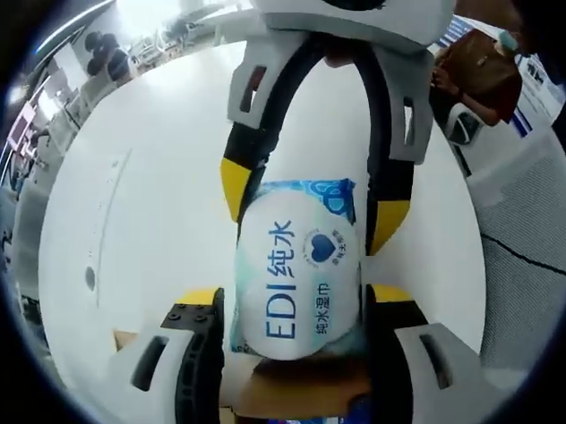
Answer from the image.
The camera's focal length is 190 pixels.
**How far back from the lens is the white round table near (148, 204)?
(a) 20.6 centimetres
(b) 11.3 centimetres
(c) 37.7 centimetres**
(a)

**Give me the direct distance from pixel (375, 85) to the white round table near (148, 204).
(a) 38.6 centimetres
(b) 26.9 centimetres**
(b)

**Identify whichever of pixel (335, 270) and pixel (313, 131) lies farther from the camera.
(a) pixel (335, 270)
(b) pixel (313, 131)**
(b)

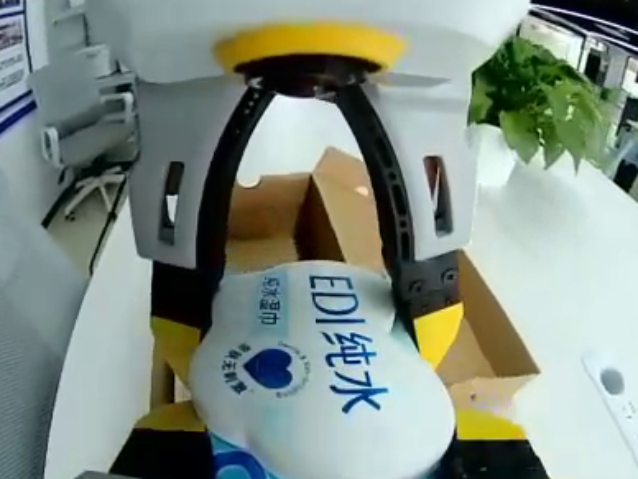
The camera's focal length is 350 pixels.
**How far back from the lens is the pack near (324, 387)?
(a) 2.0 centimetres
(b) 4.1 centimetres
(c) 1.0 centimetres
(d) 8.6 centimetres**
(d)

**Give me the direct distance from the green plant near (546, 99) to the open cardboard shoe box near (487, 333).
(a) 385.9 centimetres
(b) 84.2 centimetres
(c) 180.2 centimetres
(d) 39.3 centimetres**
(d)

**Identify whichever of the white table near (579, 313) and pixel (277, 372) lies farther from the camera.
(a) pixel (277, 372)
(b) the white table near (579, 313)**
(b)

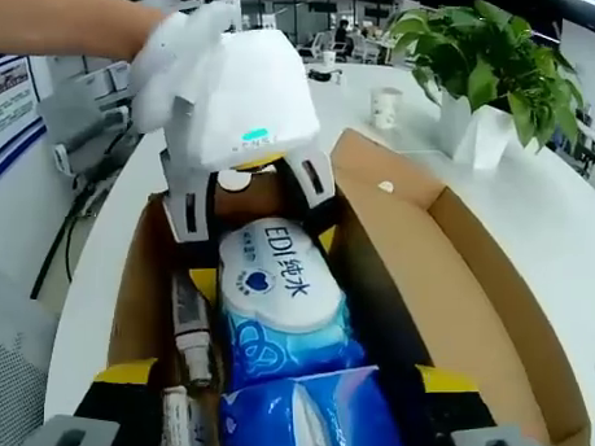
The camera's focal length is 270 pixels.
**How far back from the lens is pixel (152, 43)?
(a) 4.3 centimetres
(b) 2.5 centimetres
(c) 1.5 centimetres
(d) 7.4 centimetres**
(d)

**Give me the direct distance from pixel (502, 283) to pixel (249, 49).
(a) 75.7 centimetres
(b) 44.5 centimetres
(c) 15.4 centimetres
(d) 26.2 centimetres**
(d)

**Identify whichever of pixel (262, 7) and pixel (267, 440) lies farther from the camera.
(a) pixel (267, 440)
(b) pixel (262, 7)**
(b)

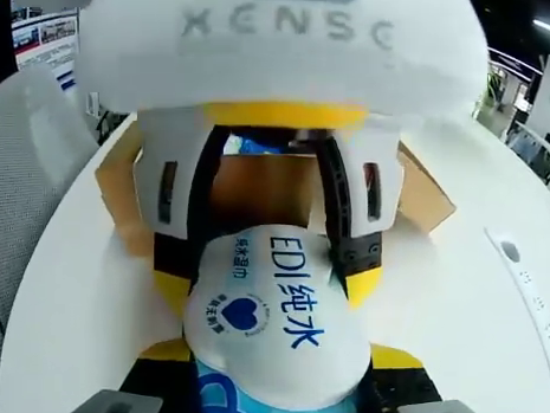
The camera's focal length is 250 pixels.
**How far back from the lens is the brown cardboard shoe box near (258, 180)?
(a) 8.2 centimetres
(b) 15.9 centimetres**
(b)

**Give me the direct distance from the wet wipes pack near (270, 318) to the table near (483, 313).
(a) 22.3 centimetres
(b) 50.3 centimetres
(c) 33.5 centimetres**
(a)

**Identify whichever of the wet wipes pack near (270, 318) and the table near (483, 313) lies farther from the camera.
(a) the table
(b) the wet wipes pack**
(a)

